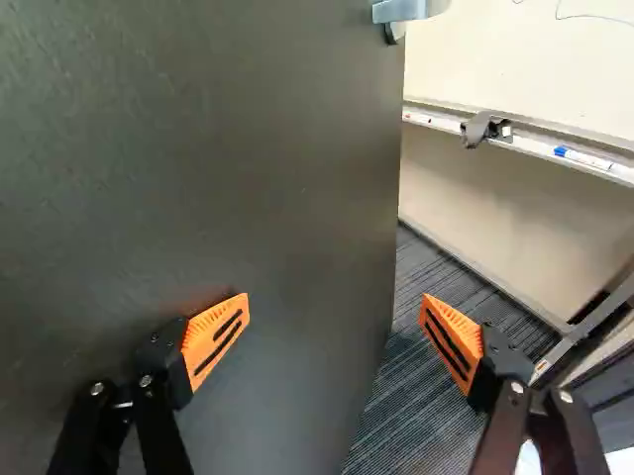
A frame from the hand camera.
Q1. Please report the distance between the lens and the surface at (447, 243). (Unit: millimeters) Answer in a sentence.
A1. The camera sees the surface at (447, 243) at a depth of 1208 mm.

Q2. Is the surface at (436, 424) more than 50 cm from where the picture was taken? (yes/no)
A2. yes

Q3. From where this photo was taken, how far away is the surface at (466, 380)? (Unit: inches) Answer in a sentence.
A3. The z-distance from the camera to the surface at (466, 380) is 4.8 in.

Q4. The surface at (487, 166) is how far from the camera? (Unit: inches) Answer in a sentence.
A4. The camera sees the surface at (487, 166) at a depth of 34.3 in.

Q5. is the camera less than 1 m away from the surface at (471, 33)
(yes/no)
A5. yes

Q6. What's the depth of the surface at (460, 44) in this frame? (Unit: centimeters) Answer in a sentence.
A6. Measured from the camera, the surface at (460, 44) is 67.1 cm away.

